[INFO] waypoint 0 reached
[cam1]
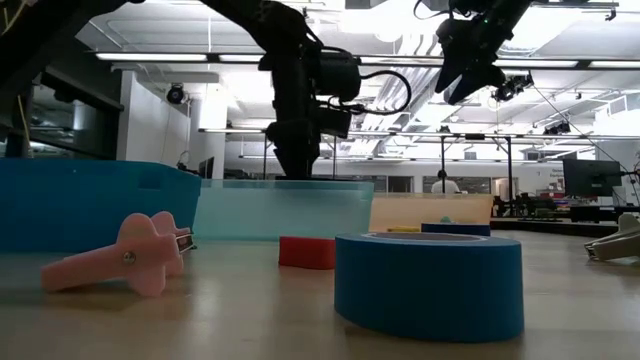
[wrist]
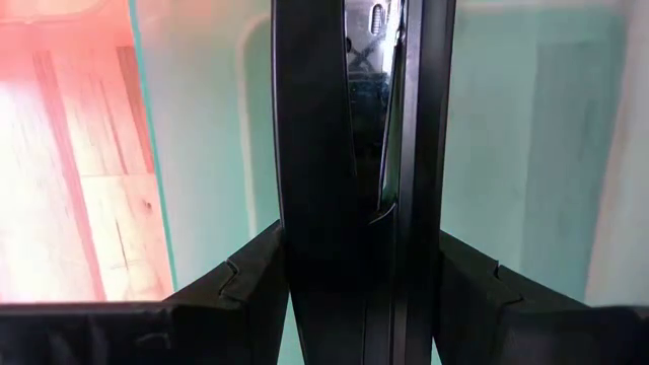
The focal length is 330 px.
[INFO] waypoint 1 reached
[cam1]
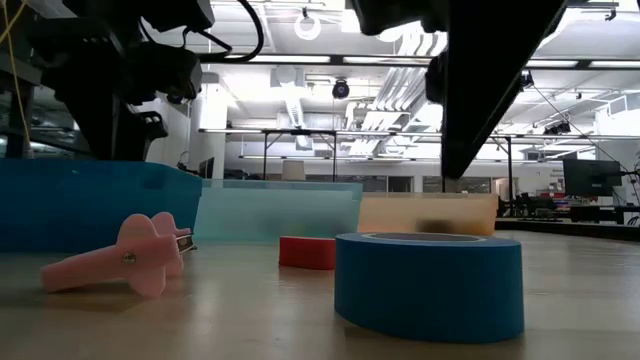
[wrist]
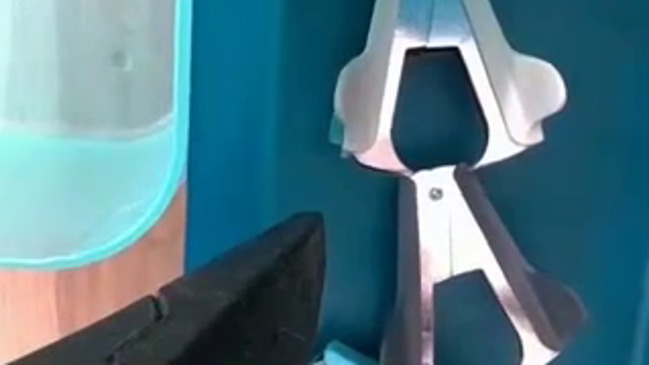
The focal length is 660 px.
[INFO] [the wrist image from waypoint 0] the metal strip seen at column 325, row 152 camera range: 8.2 cm
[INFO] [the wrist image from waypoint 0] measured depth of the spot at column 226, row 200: 16.7 cm
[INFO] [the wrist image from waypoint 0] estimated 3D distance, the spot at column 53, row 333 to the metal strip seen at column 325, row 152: 6.1 cm
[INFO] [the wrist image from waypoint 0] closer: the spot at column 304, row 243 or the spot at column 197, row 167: The spot at column 304, row 243
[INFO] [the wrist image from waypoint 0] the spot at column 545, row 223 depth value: 15.9 cm
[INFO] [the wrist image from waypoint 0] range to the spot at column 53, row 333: 3.4 cm
